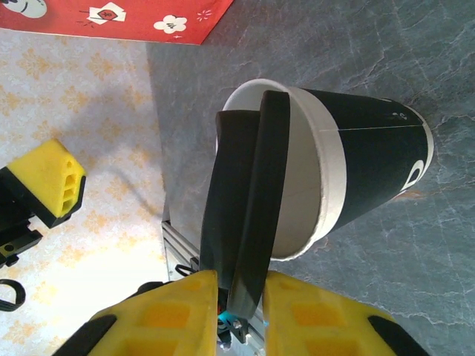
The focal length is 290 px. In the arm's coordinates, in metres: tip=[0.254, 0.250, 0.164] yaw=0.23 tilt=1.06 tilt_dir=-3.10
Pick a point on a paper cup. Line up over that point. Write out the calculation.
Paper cup: at (360, 150)
Spot straight below the gripper: (241, 284)
Gap right in the picture ≈ -0.009 m (measured in the arm's xy plane; from this camera angle, the point appears right of the landing spot)
Gap up in the picture ≈ 0.036 m
Picture right, in the arm's axes = (cos(yaw), sin(yaw)) = (cos(0.23), sin(0.23)) = (0.974, 0.228)
Picture up, in the arm's axes = (-sin(yaw), cos(yaw)) = (-0.228, 0.974)
Move = gap right × picture right + gap up × picture up = -0.009 × (0.974, 0.228) + 0.036 × (-0.228, 0.974) = (-0.017, 0.033) m
Goal = tip + move = (0.254, 0.250) + (-0.017, 0.033) = (0.237, 0.283) m
Distance to move = √((-0.017)² + 0.033²) = 0.037 m
Lined up already (within 0.02 m)? 0.037 ≥ 0.02, so no
